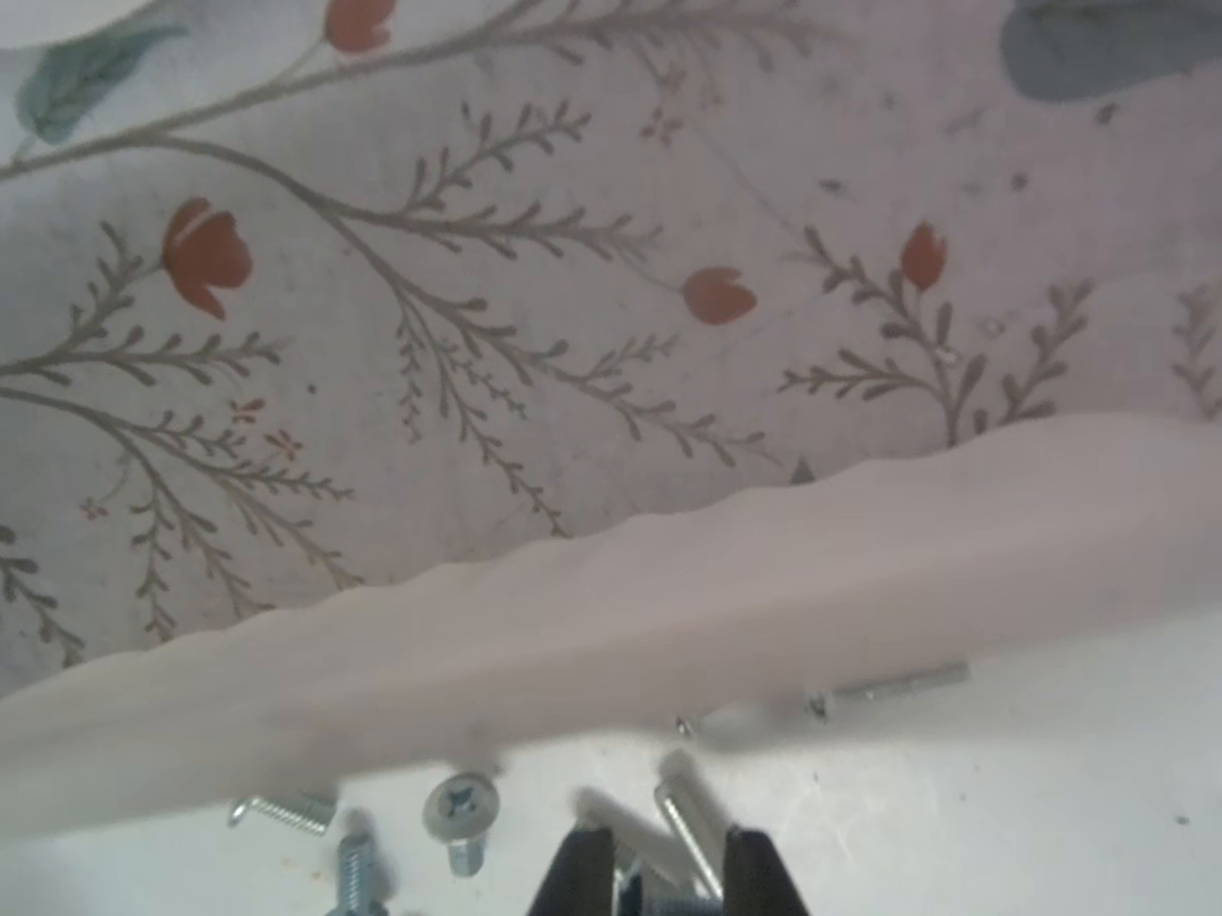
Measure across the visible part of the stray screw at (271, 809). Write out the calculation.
True size ≈ 1.9 cm
Edge pixels: (232, 806), (333, 816)
Apparent size = √((333 - 232)² + (816 - 806)²) = 101 px
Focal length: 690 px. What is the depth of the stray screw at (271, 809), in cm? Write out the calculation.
Distance from the camera = focal length × true size / apparent size = 690 × 1.9 / 101 = 13.0 cm
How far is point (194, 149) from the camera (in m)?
0.10
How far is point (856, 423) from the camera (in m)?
0.10
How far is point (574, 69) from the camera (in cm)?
9.4
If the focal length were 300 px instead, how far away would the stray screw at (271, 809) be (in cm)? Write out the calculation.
Distance from the camera = focal length × true size / apparent size = 300 × 1.9 / 101 = 5.6 cm
